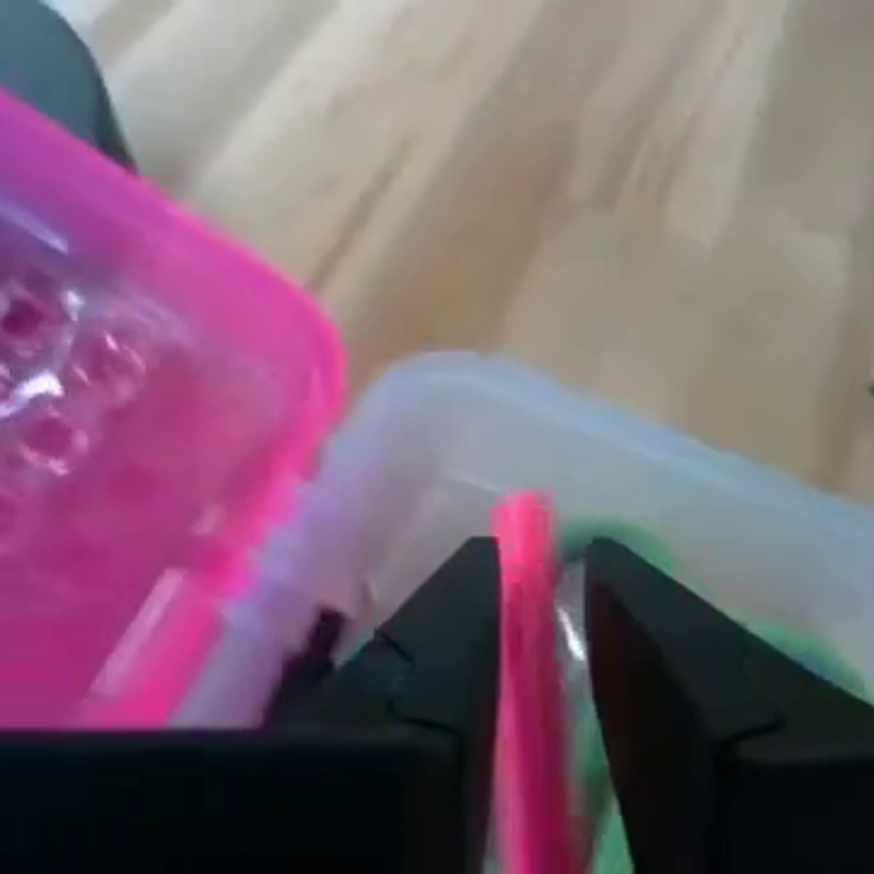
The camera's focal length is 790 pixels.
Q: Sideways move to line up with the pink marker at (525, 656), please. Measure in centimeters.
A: 0.4 cm left
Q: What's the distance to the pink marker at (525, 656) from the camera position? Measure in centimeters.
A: roughly 10.2 cm
